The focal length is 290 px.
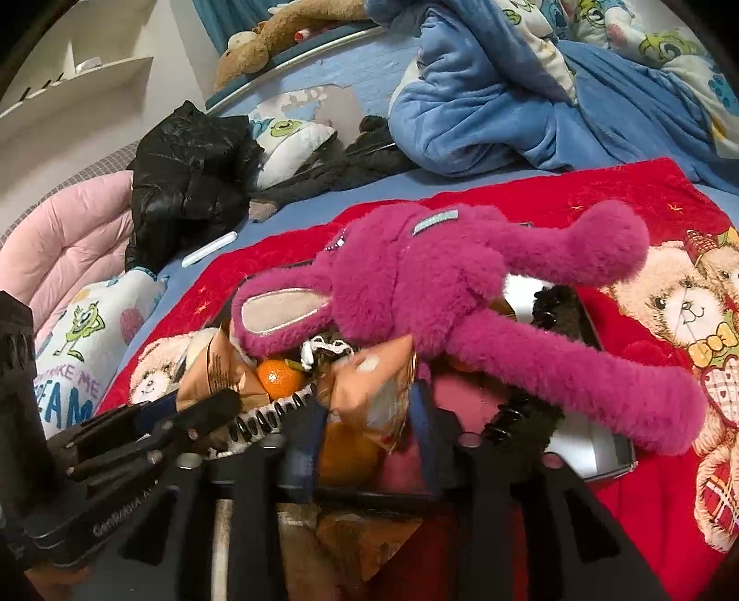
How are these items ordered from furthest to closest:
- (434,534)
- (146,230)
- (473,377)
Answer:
1. (146,230)
2. (473,377)
3. (434,534)

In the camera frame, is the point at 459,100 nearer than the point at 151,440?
No

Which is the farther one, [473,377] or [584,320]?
[473,377]

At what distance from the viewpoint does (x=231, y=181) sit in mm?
753

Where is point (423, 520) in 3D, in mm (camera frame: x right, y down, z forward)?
(27, 101, 111)

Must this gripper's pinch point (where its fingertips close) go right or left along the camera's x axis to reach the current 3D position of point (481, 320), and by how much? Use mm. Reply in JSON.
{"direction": "right", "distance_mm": 46}

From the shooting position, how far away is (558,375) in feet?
0.283

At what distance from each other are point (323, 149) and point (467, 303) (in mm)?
959

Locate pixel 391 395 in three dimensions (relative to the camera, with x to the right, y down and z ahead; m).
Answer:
(0.010, 0.035, 0.120)

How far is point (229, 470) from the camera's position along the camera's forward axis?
6.5 cm

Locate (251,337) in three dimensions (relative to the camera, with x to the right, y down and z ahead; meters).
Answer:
(-0.074, 0.015, 0.168)

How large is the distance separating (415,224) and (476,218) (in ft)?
0.102

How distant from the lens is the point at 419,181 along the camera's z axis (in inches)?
21.06

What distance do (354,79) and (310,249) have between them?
2.625 feet

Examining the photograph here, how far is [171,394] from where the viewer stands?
140mm

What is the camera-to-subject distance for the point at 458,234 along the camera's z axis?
0.118m

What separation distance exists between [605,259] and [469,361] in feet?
0.268

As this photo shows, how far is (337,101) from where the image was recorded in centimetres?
79.6

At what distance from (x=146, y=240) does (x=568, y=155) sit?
0.972 meters

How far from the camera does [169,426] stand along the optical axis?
0.095 meters

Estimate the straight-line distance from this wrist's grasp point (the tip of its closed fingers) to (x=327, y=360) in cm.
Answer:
4.1

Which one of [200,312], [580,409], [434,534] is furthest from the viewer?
[200,312]

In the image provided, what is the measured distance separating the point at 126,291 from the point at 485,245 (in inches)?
25.17

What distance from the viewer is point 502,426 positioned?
0.109 meters

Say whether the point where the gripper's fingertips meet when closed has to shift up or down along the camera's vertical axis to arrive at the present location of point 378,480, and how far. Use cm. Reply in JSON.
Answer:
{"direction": "down", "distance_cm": 5.0}

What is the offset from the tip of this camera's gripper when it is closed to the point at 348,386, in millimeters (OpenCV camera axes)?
(-10, -6, -13)
